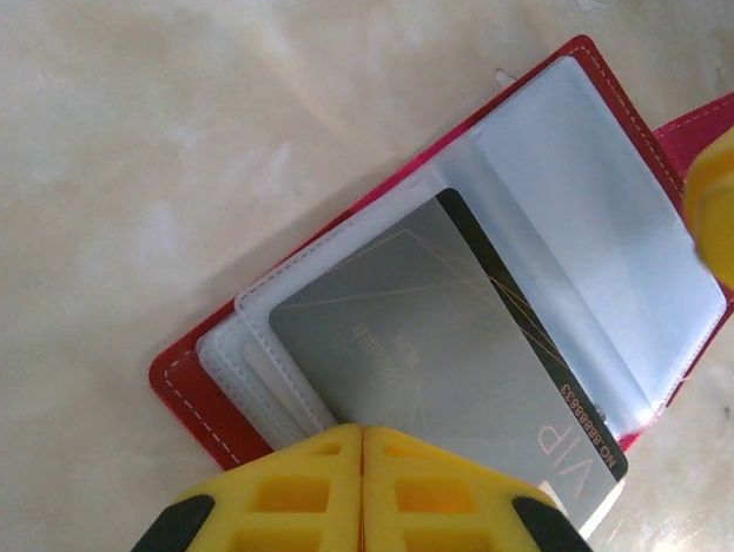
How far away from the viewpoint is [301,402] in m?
0.092

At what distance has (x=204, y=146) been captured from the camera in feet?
0.331

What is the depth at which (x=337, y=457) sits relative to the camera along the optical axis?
0.077 metres

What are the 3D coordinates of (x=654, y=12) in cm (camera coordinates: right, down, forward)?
(10.9, -10.0, 17.6)

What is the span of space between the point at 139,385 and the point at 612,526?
0.138 meters

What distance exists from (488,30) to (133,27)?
0.099 metres

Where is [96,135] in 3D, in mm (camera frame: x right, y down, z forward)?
(-55, -29, 92)

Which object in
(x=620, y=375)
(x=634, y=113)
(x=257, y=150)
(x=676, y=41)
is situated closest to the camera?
(x=257, y=150)

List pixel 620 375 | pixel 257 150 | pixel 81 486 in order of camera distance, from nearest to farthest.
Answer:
1. pixel 81 486
2. pixel 257 150
3. pixel 620 375

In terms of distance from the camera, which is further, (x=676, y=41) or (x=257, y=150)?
(x=676, y=41)

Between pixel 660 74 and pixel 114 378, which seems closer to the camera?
pixel 114 378

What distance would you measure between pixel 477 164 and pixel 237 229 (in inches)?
2.45

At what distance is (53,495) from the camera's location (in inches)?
3.24

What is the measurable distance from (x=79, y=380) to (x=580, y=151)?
13.7cm

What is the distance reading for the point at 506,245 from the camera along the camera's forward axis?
0.391 ft

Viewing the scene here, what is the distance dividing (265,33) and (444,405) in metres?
0.096

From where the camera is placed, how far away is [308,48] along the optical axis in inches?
4.50

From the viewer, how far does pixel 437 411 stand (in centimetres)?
10.2

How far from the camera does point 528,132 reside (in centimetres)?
12.8

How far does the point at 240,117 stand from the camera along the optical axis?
105mm

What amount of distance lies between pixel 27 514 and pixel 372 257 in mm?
80

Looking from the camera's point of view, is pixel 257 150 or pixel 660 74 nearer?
pixel 257 150

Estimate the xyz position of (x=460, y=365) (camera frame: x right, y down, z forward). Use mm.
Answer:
(21, 20, 105)
